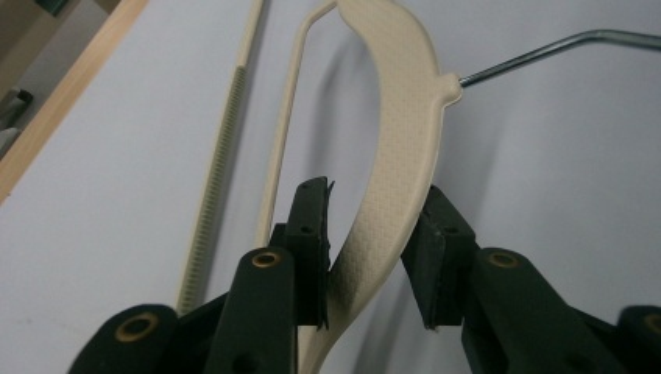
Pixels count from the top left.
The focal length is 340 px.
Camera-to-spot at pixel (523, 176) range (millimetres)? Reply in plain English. Along the camera's viewing axis, the spot at pixel (523, 176) is 126 mm out.
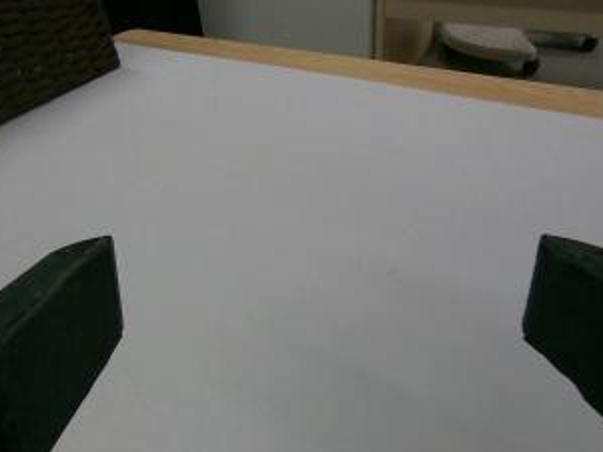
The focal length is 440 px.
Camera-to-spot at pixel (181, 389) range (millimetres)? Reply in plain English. Along the camera's viewing axis, the spot at pixel (181, 389) is 206 mm out.
